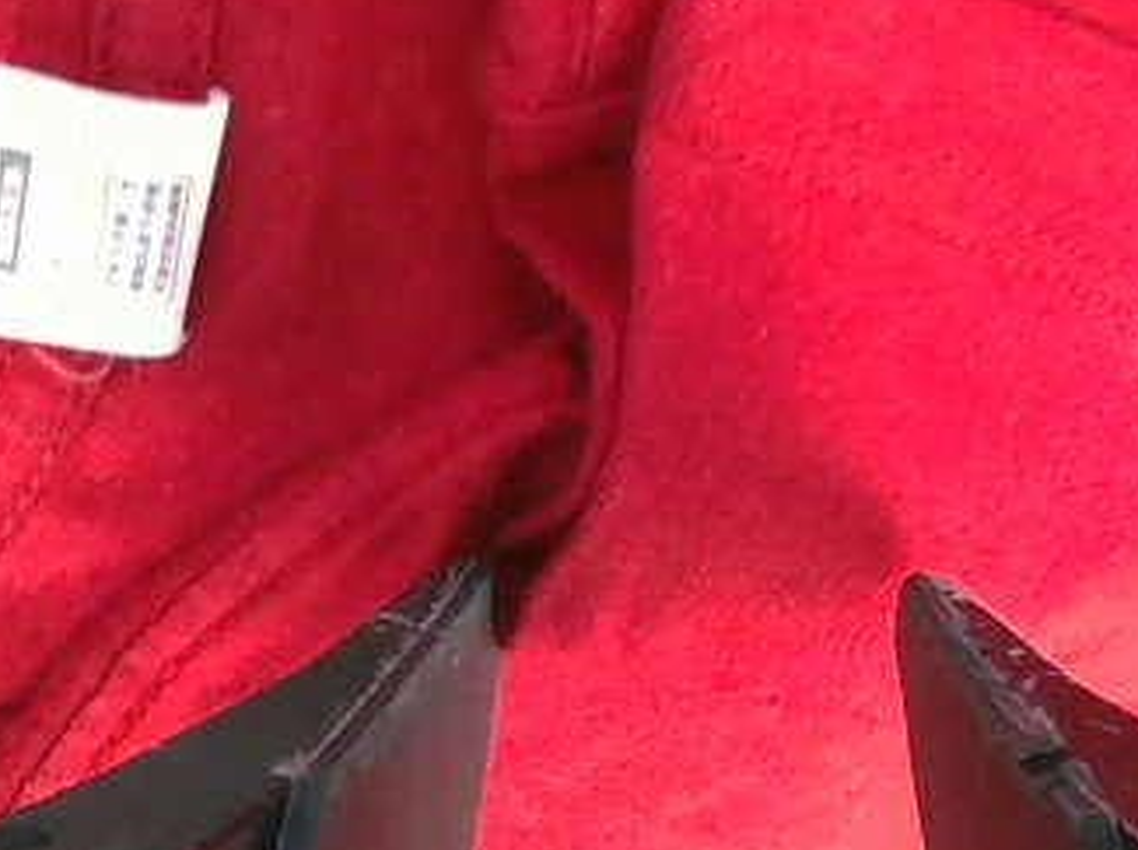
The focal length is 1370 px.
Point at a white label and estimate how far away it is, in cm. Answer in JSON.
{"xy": [92, 183], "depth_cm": 12.3}
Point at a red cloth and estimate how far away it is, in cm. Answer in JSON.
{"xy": [1136, 113], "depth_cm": 15.5}
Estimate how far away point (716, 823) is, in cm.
18.6
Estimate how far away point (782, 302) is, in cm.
14.8
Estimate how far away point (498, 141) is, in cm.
13.9
